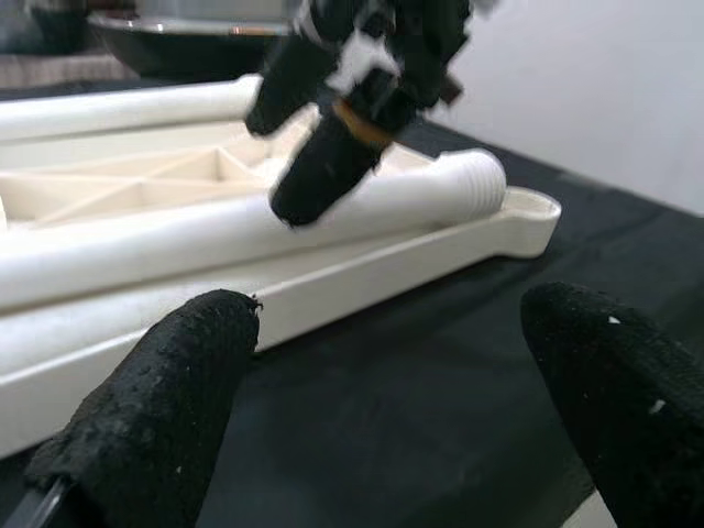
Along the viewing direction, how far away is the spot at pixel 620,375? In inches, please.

2.7 in

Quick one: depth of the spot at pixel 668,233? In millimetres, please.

390 mm

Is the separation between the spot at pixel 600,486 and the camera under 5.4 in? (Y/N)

Y

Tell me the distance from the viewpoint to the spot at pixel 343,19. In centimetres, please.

15.1 cm

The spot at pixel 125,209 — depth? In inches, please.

10.8 in

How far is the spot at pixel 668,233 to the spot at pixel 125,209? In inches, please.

16.9 in

